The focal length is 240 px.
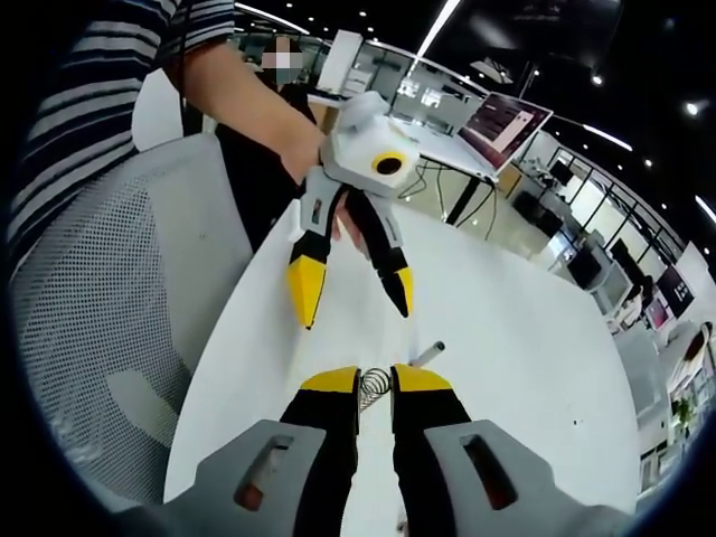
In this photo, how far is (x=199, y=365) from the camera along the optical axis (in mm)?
173

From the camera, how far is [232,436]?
14.0cm

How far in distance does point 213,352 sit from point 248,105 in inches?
10.33

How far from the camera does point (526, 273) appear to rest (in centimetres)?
54.3

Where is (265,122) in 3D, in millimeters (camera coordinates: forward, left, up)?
(208, 111, 156)

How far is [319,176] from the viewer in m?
0.194

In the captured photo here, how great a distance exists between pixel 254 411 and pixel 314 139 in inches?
10.83

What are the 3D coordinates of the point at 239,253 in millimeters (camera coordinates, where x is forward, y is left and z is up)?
(272, 163, 15)

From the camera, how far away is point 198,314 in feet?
0.666

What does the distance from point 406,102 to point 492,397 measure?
5.460 metres

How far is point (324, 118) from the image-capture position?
1668mm

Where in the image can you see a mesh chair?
(102, 337)

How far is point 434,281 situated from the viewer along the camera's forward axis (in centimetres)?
38.3

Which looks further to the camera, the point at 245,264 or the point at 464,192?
the point at 464,192

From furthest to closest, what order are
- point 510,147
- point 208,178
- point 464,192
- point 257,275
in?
point 464,192 → point 510,147 → point 257,275 → point 208,178

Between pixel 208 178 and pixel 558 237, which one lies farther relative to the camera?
pixel 558 237

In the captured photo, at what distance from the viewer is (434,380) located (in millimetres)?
87

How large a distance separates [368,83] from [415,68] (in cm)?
109.8
